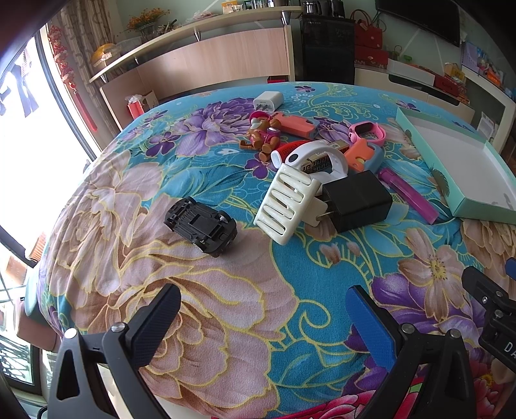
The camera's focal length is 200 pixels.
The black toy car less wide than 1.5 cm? No.
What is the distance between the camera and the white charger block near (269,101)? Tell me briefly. About 29 cm from the camera.
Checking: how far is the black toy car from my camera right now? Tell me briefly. I'd say 14 cm.
